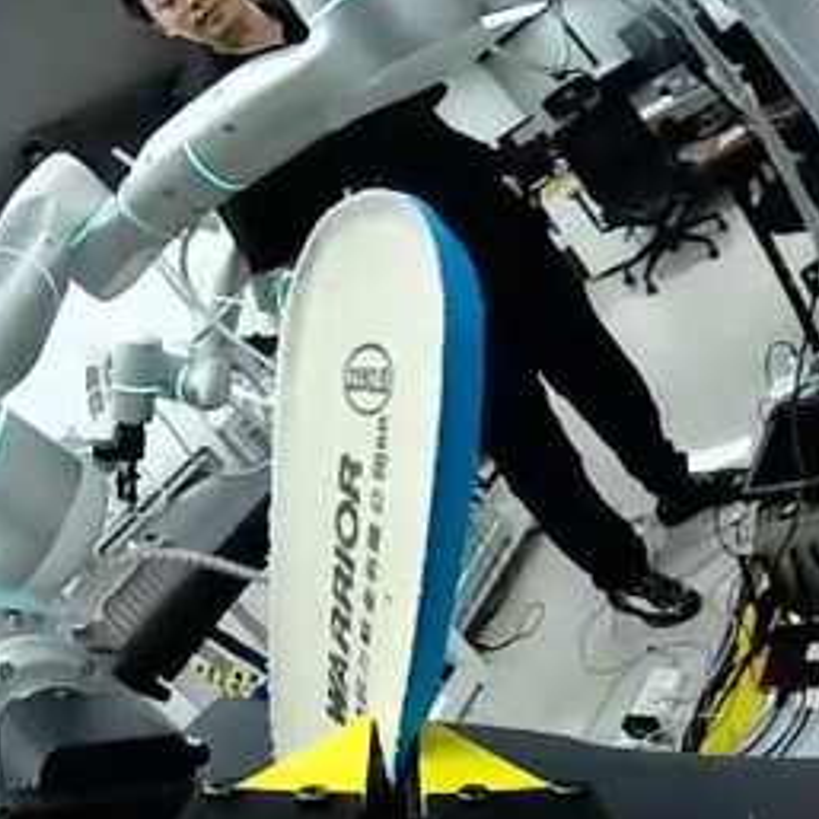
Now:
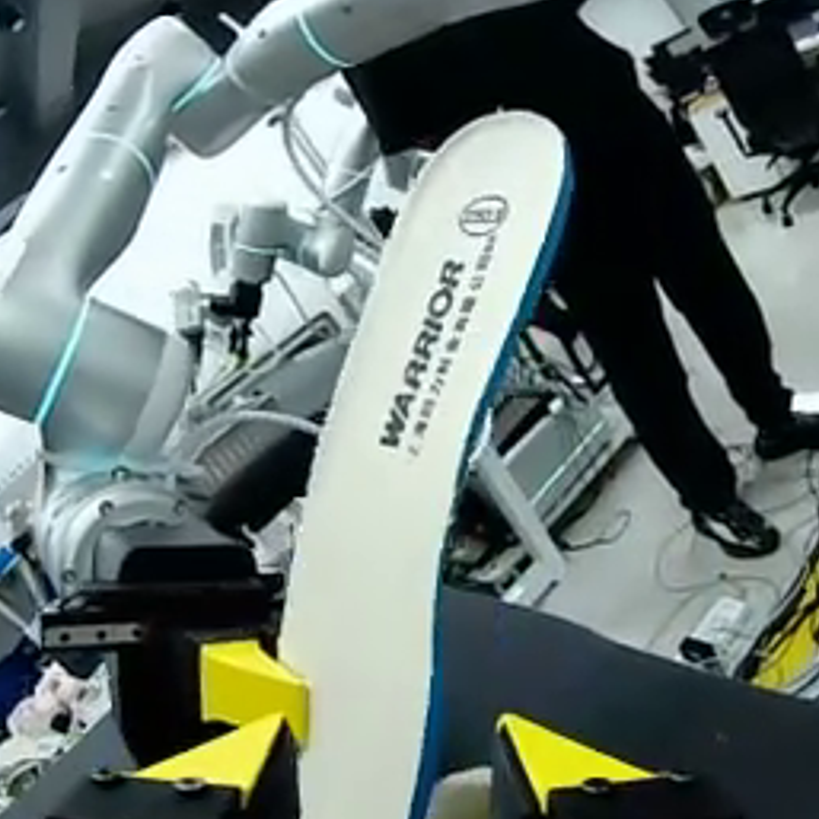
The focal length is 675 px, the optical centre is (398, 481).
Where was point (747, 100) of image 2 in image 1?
[599, 176]
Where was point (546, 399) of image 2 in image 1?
hidden
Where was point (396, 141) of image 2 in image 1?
[264, 261]
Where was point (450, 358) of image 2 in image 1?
moved
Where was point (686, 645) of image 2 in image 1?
[628, 723]
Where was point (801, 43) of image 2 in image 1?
[645, 111]
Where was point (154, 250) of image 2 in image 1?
[30, 398]
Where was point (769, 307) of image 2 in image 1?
[650, 375]
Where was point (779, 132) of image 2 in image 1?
[632, 202]
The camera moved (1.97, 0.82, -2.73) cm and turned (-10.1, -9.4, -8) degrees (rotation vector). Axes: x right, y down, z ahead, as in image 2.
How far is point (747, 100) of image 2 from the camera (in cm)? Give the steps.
Match in image 1: (599, 176)
Lens distortion: too large to triangulate
Estimated depth: about 257.5 cm
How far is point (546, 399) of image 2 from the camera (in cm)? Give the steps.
Match in image 1: hidden, so can't triangulate
Estimated depth: about 185.9 cm
